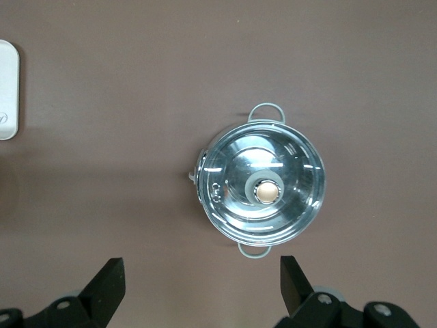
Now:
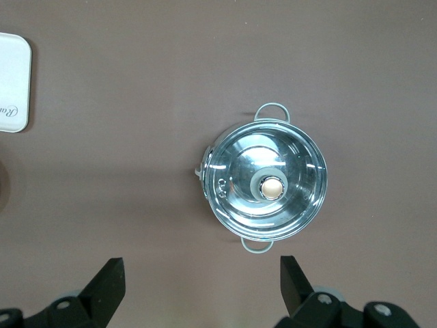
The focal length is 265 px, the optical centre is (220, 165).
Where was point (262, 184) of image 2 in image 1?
[257, 188]
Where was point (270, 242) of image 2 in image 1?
[267, 247]
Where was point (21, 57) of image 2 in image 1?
[8, 63]
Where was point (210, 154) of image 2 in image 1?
[204, 158]
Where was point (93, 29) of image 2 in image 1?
[81, 32]
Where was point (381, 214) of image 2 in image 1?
[382, 214]
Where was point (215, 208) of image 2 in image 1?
[210, 213]
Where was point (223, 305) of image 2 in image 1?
[222, 310]
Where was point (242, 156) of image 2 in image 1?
[238, 157]
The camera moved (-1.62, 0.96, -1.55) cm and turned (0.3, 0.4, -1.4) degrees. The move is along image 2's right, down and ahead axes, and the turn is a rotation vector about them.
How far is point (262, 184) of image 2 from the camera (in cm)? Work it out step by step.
Match in image 1: (257, 188)
Lens distortion: small
Without the rotation = (257, 188) rotated by (-0.3, -0.4, 1.4) degrees = (255, 190)
Shift in x = 255 − 262 = -7 px, too small to triangulate
Depth ≈ 47.2 cm
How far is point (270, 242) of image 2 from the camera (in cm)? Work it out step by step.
Match in image 1: (267, 247)
Lens distortion: small
Without the rotation = (267, 247) rotated by (-0.3, -0.4, 1.4) degrees = (263, 250)
Shift in y = 250 − 242 = 8 px, too small to triangulate
Depth ≈ 66.7 cm
